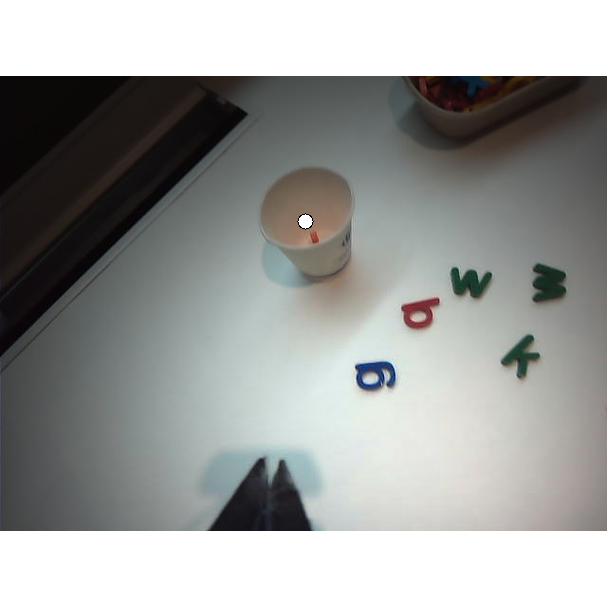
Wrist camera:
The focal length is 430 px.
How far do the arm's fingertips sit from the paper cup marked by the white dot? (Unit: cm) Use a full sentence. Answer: Measured at the fingertips, my distance to the paper cup marked by the white dot is 30.6 centimetres.
